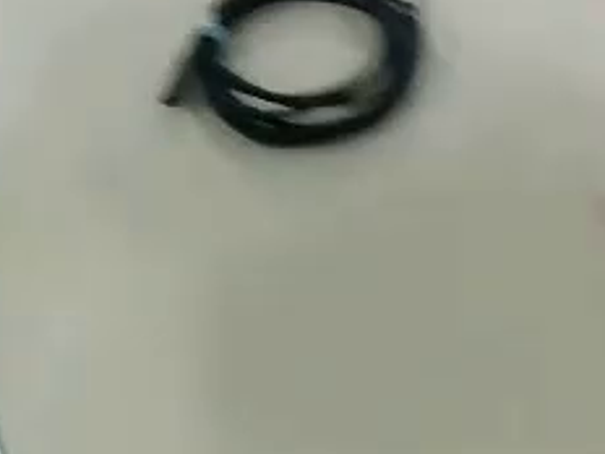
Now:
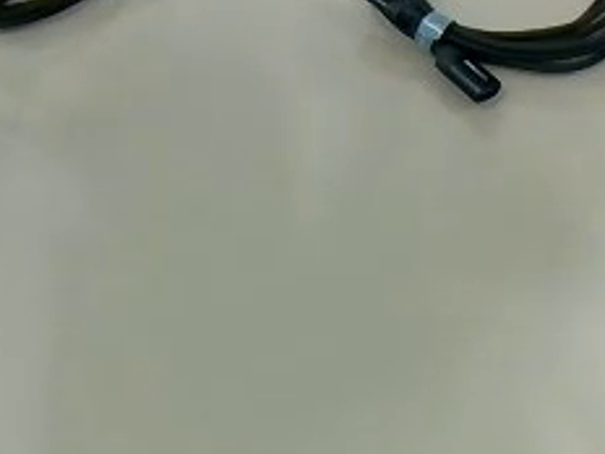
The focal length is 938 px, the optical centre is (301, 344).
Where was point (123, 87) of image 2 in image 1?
[390, 240]
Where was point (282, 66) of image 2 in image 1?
[553, 259]
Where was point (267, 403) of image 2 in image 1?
out of view
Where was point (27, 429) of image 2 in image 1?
out of view
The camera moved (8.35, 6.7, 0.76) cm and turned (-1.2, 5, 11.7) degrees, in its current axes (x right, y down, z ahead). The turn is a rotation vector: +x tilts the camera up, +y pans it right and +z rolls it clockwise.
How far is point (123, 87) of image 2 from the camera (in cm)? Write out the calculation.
Match in image 1: (390, 240)
Lens distortion: too large to triangulate
Estimated depth ~ 46.9 cm
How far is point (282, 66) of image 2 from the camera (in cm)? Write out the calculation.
Match in image 1: (553, 259)
Lens distortion: too large to triangulate
Estimated depth ~ 45.9 cm
